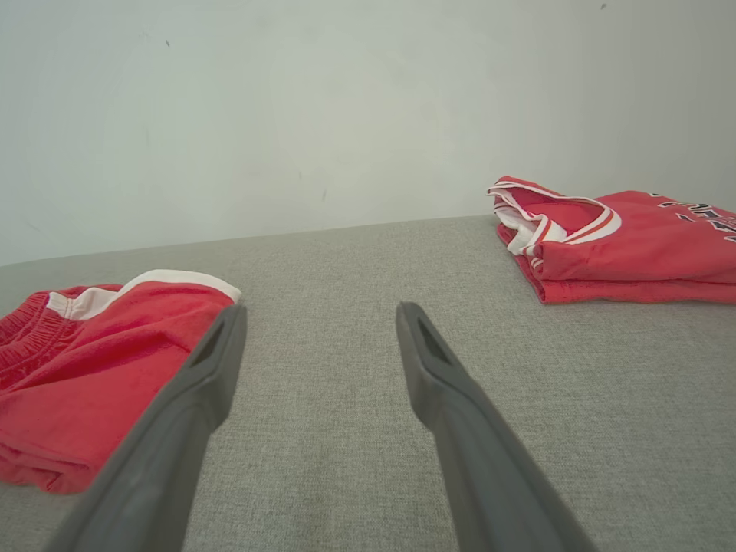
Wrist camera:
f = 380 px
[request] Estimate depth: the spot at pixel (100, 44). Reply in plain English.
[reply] The spot at pixel (100, 44) sits about 53.5cm away.
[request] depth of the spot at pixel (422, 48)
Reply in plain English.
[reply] 53.3cm, roughly.
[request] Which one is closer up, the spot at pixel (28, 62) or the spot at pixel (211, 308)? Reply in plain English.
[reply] The spot at pixel (211, 308), by the look of it.
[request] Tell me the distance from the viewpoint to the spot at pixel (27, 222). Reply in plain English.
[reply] That's 66.1cm.
